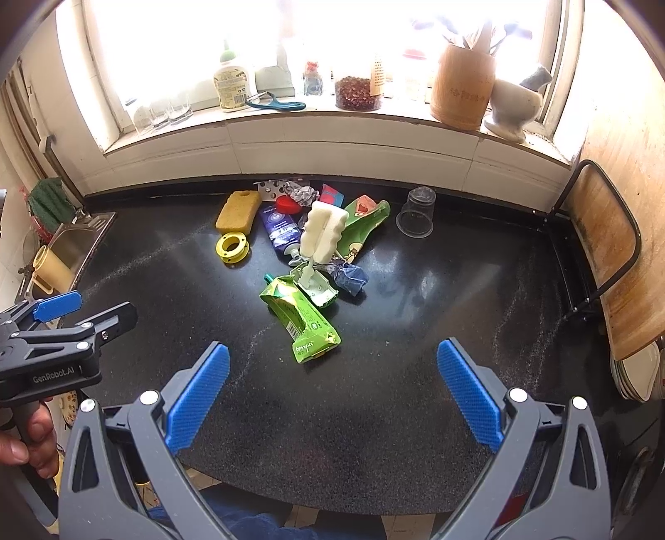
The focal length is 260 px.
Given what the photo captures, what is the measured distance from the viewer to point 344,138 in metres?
0.384

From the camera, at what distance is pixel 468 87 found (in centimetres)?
25.2

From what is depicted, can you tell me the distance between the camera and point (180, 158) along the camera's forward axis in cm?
44.6

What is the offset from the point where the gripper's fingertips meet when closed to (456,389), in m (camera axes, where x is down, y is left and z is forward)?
(0.012, -0.050, -0.039)

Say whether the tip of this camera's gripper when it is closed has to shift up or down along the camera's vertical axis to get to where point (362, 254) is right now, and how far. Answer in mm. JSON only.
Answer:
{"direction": "up", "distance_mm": 65}

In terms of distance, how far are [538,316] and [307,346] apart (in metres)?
0.375

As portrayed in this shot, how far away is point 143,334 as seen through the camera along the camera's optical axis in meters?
0.333

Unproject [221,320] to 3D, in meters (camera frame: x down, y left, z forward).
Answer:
(0.069, 0.167, 0.348)

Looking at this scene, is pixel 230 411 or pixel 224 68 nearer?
pixel 230 411

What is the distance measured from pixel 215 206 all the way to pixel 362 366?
0.424 m

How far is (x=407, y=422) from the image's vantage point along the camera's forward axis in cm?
26.5

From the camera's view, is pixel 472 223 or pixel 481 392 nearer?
pixel 481 392

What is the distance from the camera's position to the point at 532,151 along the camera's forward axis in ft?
1.005

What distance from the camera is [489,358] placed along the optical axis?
0.298m

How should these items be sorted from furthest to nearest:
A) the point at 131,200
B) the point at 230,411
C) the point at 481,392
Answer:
1. the point at 131,200
2. the point at 230,411
3. the point at 481,392

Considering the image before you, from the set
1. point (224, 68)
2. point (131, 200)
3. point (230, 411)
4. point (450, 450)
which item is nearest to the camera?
point (450, 450)

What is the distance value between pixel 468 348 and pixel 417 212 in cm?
22.1

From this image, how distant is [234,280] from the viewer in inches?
15.10

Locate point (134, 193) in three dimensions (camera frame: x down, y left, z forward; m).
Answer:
(-0.224, 0.559, 0.530)

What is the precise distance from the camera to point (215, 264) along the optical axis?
0.402 meters

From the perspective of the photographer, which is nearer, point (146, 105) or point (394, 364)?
point (394, 364)

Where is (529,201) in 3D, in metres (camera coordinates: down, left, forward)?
(-0.145, -0.394, 0.389)

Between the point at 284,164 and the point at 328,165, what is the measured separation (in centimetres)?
8.5

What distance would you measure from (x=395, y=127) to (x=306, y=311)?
0.308 m

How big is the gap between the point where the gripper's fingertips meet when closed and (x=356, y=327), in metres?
0.212

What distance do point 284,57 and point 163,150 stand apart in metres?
0.326

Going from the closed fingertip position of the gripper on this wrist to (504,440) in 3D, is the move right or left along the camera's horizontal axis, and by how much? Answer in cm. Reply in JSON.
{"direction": "right", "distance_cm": 4.7}
